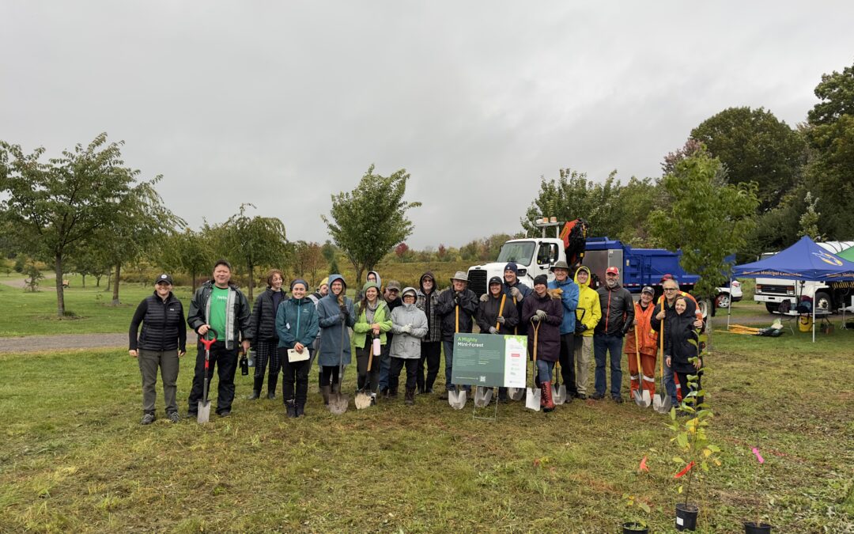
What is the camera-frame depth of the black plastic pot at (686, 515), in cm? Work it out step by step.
Edge pixels: (686, 503), (686, 530)
Real size across the line of sight ≈ 19.3 cm
Size in the image = 530 - 503 = 27 px
Focal length ≈ 490 px
Depth = focal length * real size / size in the image = 490 * 19.3 / 27 = 350.3 cm
